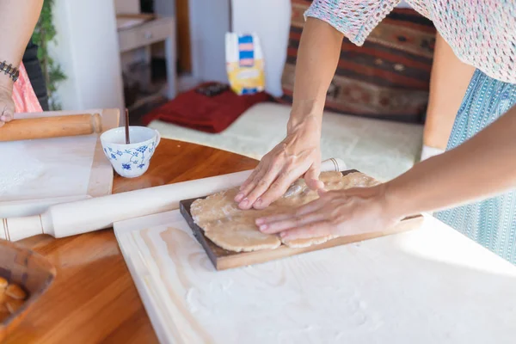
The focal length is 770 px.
From the look of it, the spot at (375, 295) is 3.5 feet from the camera.
Between the red cloth seen at (205, 109) and the wooden cutting board seen at (279, 252), the one lying at greater depth is the red cloth.
The distance from the camera to the spot at (511, 29) comes out to 3.8 feet.
The range from the camera to the ceramic cup seen at (132, 151) is 4.3 feet.
